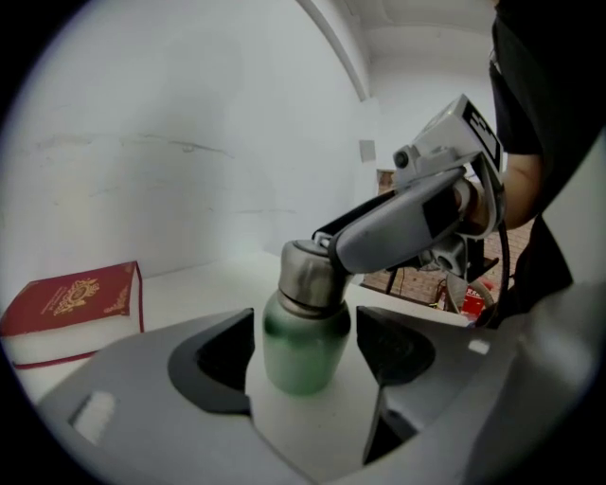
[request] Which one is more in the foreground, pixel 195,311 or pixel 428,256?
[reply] pixel 428,256
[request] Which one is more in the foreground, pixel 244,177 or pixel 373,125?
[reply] pixel 244,177
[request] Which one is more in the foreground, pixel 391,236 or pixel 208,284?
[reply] pixel 391,236
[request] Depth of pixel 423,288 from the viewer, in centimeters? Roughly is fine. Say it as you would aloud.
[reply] one hundred thirteen centimetres
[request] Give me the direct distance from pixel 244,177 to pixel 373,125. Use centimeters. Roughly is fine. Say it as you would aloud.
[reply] one hundred forty-six centimetres
